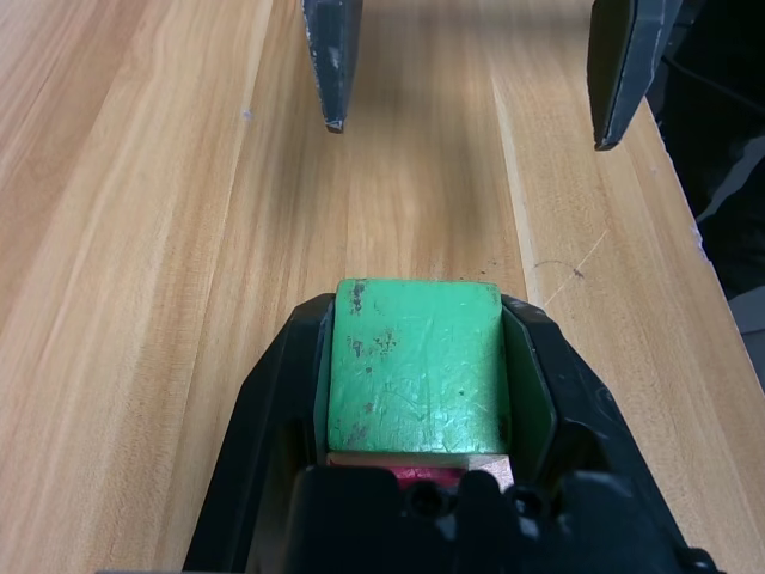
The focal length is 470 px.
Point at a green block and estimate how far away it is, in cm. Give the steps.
Position in the image: (418, 383)
Edge pixels: (418, 452), (420, 281)
Apparent size = sqrt((420 - 418)^2 + (452 - 281)^2) = 171 px
Real size ≈ 3.8 cm
Distance = focal length * real size / apparent size = 470 * 3.8 / 171 = 10.4 cm
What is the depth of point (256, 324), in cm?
19.5
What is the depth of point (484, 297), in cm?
11.1
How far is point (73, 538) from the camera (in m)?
0.15
